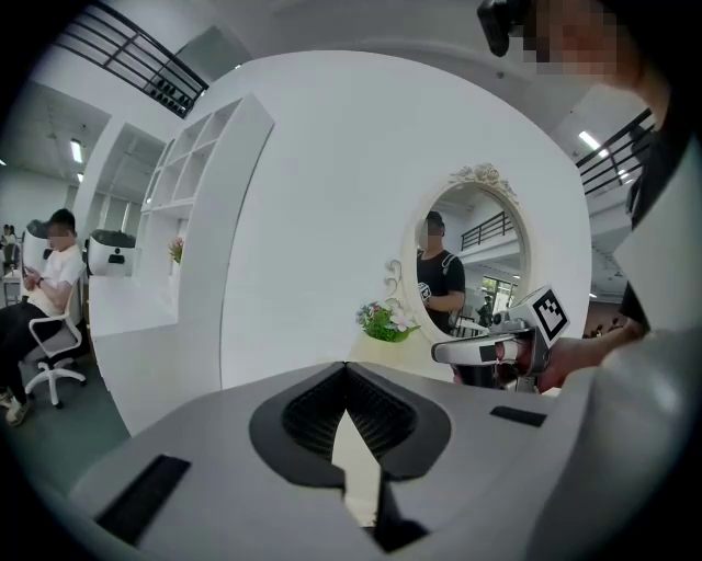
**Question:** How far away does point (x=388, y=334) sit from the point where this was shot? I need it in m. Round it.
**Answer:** 0.45 m.

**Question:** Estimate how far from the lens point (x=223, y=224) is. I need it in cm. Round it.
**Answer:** 65 cm.

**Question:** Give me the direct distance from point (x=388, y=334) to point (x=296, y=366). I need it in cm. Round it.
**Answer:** 44 cm.

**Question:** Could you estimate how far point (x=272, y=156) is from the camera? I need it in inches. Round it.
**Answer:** 28 in.

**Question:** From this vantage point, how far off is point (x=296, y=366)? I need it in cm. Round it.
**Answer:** 64 cm.

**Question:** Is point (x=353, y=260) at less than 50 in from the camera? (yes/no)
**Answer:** Yes.

